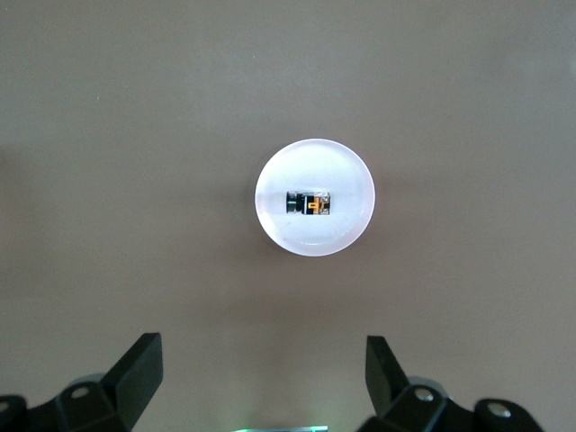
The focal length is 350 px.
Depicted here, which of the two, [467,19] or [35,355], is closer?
[467,19]

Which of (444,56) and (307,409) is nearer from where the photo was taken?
(444,56)

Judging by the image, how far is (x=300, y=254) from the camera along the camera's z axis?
1.843 ft

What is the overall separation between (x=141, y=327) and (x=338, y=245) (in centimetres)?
37.4

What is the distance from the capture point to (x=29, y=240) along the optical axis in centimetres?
57.0

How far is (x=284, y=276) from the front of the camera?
0.591m

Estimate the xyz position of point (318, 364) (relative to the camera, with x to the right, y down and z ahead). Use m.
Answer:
(0.051, 0.267, 0.631)

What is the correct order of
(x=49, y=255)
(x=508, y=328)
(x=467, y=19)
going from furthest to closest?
(x=508, y=328)
(x=49, y=255)
(x=467, y=19)

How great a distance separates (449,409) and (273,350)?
1.834 feet

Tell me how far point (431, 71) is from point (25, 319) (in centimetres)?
78.6

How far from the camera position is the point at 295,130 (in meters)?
0.533

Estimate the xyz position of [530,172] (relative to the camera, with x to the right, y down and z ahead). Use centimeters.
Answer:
(38.3, -7.2, 55.0)

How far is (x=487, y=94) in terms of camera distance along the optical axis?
52.1 centimetres

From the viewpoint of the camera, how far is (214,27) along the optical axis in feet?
1.628

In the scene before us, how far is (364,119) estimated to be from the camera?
0.529 meters

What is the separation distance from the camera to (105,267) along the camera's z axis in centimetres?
58.3

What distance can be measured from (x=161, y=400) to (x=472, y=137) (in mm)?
712
